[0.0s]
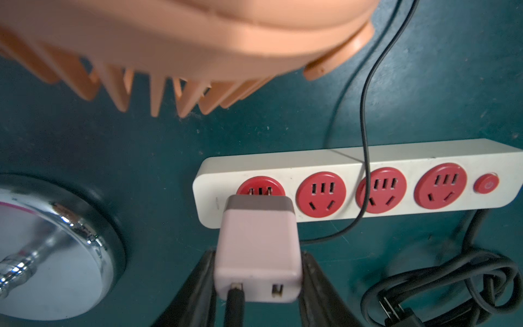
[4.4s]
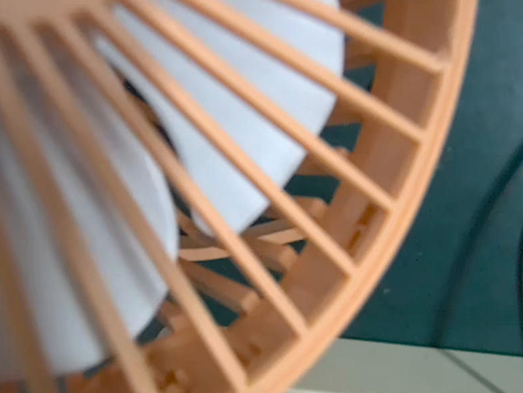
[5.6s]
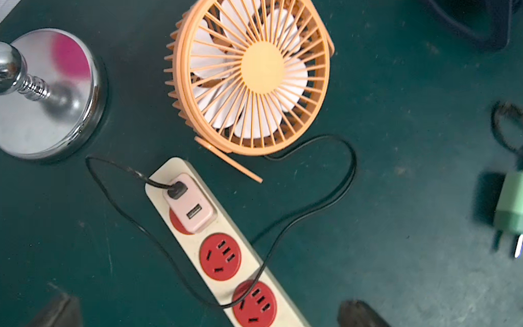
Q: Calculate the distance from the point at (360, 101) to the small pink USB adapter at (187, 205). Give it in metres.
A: Approximately 0.185 m
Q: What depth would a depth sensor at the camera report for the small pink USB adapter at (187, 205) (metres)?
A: Approximately 0.301 m
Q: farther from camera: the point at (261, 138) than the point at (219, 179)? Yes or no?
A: No
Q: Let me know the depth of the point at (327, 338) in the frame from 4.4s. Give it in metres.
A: Approximately 0.058 m
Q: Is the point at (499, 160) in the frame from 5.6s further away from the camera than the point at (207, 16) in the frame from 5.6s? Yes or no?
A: Yes
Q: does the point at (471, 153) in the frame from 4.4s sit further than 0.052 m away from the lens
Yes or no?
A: Yes
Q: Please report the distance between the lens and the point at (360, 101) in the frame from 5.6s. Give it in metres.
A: Approximately 0.339 m
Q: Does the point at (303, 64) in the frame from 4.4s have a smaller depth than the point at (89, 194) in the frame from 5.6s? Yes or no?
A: Yes
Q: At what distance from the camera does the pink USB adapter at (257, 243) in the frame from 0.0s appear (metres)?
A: Approximately 0.086 m
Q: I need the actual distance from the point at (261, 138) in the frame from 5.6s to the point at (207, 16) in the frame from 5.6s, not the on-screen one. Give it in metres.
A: Approximately 0.095 m
